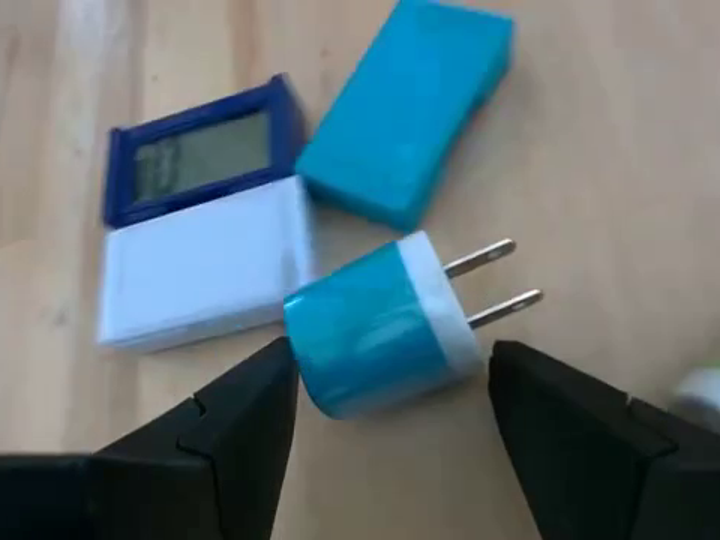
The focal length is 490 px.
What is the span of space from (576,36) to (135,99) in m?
0.155

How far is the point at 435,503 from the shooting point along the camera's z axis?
0.107m

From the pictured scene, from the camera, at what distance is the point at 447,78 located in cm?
12.7

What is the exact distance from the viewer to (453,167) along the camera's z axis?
137mm

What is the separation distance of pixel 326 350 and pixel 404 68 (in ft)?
0.265

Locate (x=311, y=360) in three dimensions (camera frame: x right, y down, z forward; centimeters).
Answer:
(-1.0, 1.8, 9.8)

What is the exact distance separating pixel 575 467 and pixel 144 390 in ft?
0.375

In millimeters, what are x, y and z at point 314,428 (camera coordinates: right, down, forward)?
(-11, 39, 120)

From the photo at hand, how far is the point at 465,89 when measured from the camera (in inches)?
4.91

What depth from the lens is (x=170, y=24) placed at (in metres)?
0.196

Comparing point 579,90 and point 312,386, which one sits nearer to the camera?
point 312,386

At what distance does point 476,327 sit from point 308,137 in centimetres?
7.9

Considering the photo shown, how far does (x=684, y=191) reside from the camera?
0.117m

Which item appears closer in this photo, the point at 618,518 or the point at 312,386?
the point at 618,518

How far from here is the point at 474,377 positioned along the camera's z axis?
0.115m

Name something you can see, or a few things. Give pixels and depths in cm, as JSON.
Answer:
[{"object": "blue plug", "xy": [380, 330], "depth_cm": 9.5}]

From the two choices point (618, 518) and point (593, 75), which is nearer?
point (618, 518)

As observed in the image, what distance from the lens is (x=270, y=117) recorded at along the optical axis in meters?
0.137
